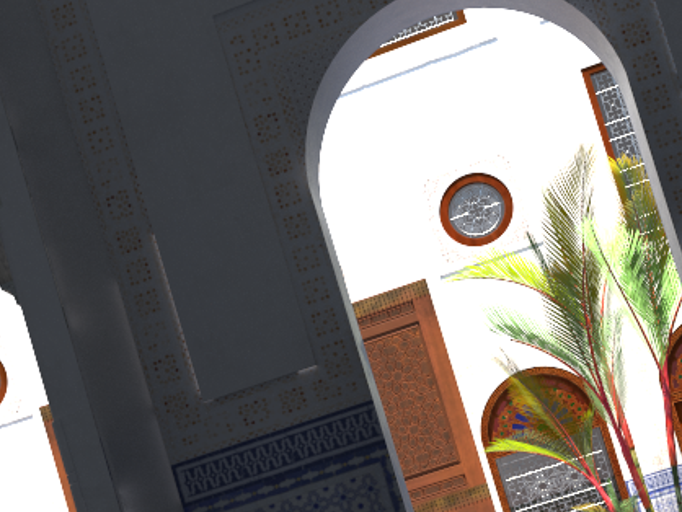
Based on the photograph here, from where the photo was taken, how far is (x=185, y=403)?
121 inches

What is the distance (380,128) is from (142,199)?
4912mm

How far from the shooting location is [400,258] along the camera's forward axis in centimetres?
786

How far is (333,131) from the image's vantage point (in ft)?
26.5

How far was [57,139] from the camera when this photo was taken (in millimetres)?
3271

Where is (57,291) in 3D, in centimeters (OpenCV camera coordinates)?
(-62, 8, 318)

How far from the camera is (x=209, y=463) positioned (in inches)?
119

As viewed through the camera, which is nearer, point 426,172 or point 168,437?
point 168,437

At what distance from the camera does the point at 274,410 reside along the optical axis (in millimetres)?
3037

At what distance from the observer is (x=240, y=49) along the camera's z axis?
10.6ft

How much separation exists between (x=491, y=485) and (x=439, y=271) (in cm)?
117

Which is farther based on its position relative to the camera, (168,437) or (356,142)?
(356,142)

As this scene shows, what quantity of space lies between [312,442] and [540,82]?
17.1 ft

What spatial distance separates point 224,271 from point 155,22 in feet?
1.84

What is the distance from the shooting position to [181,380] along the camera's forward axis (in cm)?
309

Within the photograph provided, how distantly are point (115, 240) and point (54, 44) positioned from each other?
0.45 m

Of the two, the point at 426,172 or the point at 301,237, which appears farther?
the point at 426,172

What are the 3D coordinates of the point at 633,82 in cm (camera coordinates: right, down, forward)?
(59, -34, 306)

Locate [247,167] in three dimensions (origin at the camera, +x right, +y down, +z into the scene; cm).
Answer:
(-20, -18, 316)

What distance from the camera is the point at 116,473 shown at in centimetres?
308

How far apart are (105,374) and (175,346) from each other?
0.17 metres
